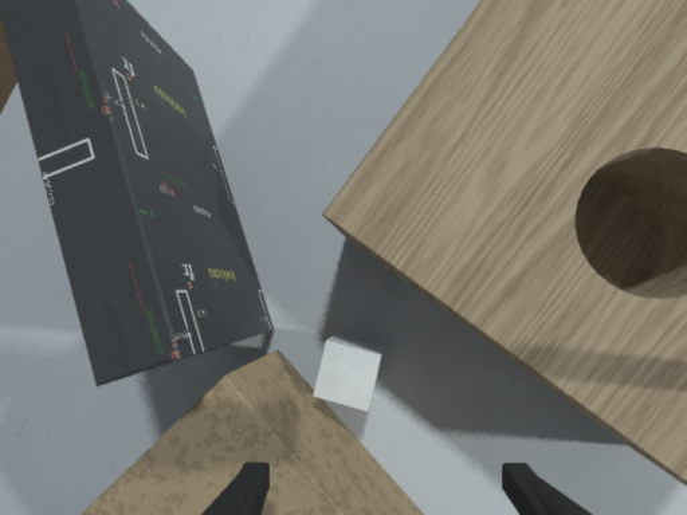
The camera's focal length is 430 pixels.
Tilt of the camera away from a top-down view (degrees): 9
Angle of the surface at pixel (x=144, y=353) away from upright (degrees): 90
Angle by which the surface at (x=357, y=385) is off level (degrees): 0
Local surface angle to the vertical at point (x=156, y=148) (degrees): 0
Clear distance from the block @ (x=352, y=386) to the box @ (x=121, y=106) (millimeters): 28
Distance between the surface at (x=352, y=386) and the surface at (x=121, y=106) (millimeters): 124
